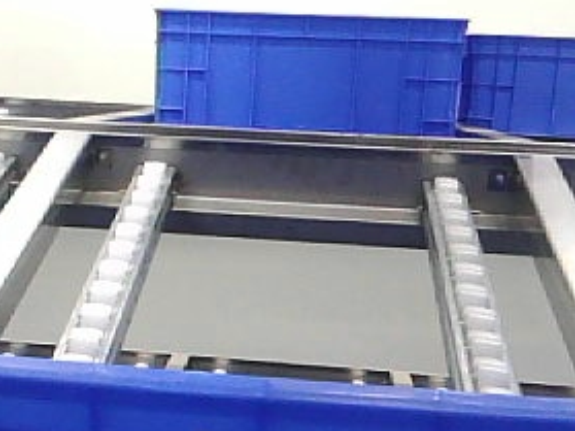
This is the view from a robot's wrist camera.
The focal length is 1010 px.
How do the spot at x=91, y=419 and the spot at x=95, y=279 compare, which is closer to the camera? spot at x=91, y=419
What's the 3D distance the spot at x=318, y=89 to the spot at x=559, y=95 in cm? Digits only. 44.6
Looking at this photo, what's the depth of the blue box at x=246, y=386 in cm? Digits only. 39.7
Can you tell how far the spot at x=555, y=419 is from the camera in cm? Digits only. 39.1
